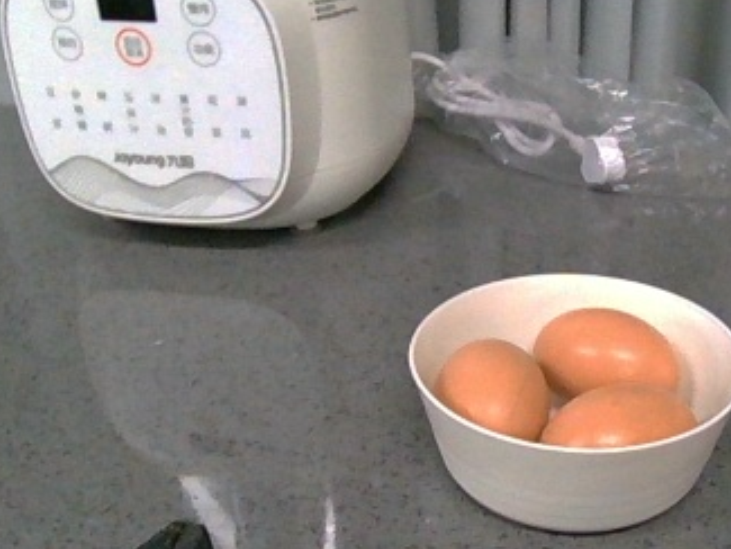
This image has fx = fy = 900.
Question: pixel (529, 295) further than 18 centimetres from cam
True or false?
Answer: true

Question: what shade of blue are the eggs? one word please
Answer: brown

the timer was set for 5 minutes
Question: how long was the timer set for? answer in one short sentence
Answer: it was set for 5 minutes.

Question: How far is the white bowl at (579, 473) from me, looking through this camera (cm)?
Answer: 26.6 centimetres

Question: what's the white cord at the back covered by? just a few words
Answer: a clear plastic bag

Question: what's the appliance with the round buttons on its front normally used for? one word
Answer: cooking

